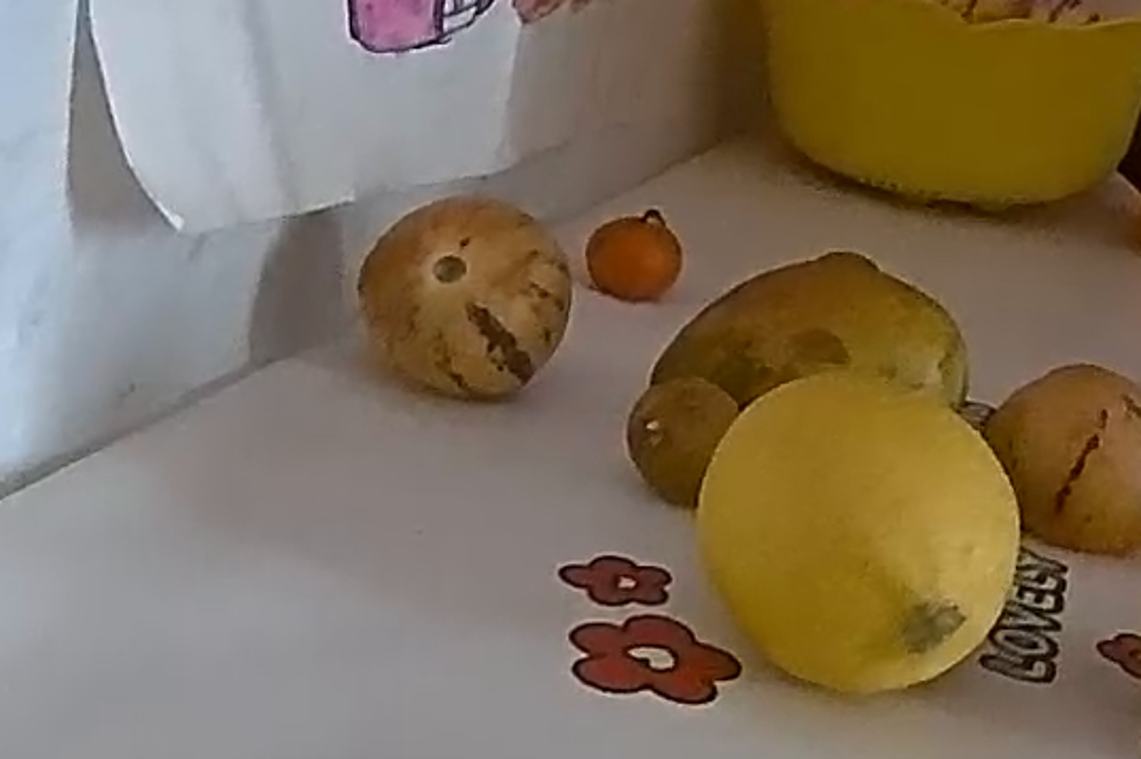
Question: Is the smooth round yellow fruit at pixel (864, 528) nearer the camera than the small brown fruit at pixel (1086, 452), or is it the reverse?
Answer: That's the smooth round yellow fruit.

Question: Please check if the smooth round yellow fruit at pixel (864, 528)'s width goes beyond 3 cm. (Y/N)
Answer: Y

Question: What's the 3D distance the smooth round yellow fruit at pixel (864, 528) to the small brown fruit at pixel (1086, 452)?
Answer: Approximately 110 mm.

